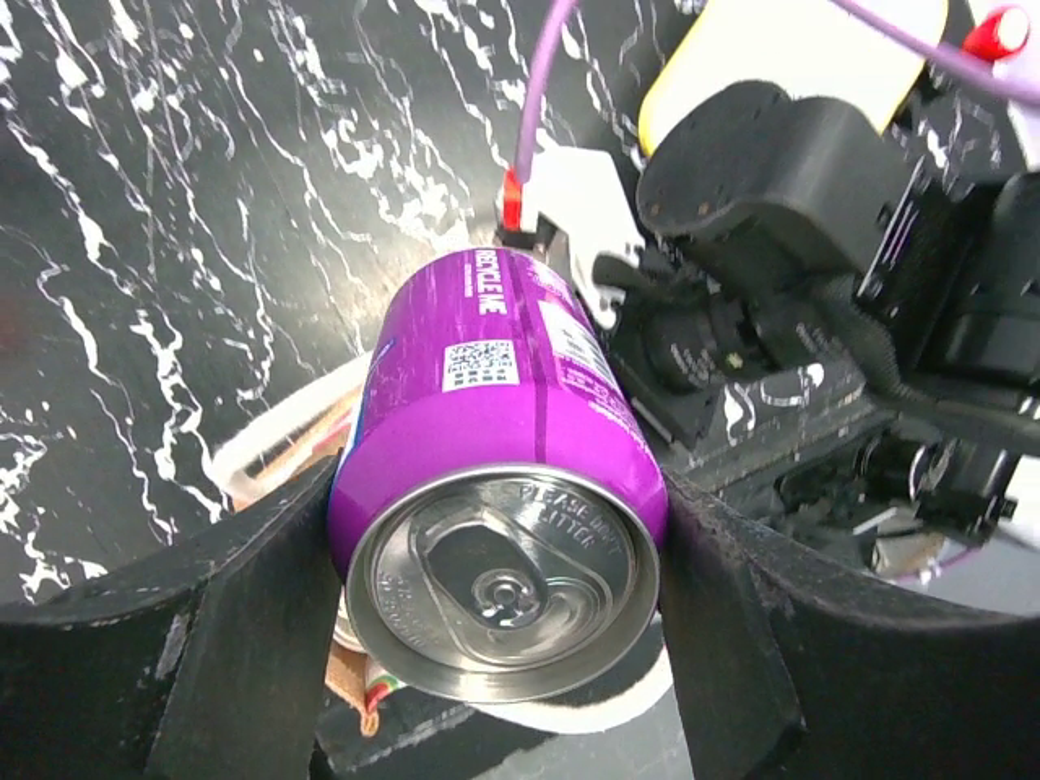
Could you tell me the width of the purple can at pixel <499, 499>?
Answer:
approximately 5.9 cm
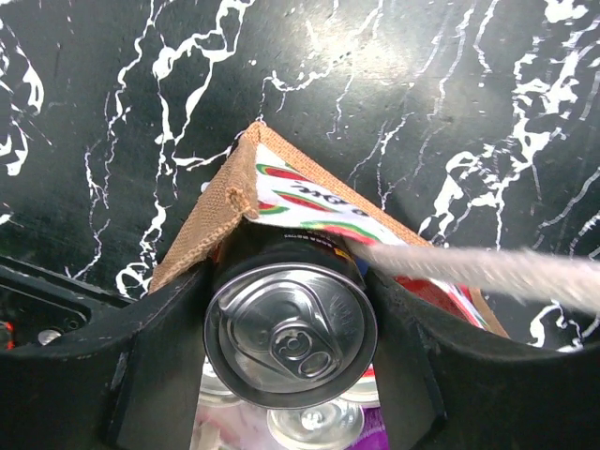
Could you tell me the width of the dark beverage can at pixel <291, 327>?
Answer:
approximately 5.5 cm
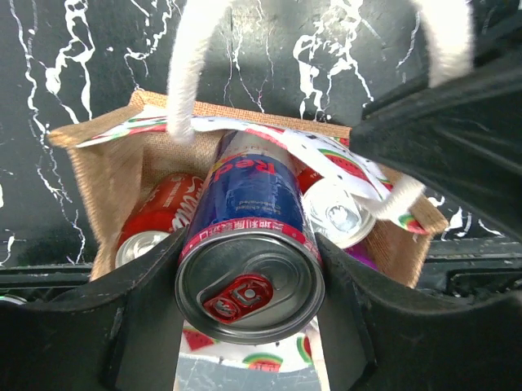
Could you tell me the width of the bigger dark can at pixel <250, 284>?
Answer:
approximately 4.8 cm
